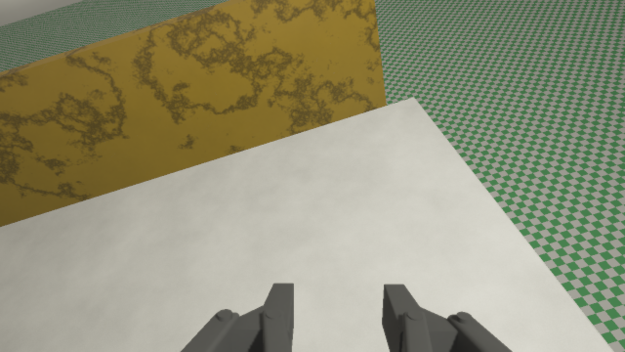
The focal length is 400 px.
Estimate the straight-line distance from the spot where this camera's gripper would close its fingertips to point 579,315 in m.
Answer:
0.211

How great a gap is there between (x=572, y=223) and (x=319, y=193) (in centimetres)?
95.1

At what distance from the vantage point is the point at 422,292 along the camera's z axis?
303 mm

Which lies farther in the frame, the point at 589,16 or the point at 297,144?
the point at 589,16

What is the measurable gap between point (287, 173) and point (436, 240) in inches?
6.87

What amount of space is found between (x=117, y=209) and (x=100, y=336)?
0.158 m

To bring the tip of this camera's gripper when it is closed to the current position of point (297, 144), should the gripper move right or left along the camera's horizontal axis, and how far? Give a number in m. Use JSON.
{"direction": "left", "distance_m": 0.028}

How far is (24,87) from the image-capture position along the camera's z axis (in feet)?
1.765

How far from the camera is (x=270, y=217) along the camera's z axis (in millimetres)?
394

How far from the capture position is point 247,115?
25.08 inches

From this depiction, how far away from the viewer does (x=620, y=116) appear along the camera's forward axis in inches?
50.65

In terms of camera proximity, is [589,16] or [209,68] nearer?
[209,68]

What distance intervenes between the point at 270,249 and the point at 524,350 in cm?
21.1

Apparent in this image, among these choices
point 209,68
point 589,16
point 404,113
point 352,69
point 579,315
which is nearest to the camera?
point 579,315

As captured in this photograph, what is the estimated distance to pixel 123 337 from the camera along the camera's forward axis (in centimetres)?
33.3

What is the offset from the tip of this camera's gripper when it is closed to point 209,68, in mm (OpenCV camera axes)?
(-158, -202, 424)

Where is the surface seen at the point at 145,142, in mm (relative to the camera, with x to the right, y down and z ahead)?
(-263, -53, 630)

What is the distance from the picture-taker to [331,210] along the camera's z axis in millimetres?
382

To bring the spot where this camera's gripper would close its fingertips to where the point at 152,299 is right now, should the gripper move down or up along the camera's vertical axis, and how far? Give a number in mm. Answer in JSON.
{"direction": "down", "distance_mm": 62}

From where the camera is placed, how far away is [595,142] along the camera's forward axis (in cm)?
123.5

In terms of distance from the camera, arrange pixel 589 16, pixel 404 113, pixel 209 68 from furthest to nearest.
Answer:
pixel 589 16, pixel 209 68, pixel 404 113

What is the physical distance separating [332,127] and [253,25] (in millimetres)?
195

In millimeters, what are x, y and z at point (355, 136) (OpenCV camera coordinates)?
(50, -45, 454)

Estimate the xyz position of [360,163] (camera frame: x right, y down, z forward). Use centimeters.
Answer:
(5.1, -1.3, 42.0)

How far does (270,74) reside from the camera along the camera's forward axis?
0.599m

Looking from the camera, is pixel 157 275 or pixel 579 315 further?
pixel 157 275

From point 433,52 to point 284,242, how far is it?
1.684 m
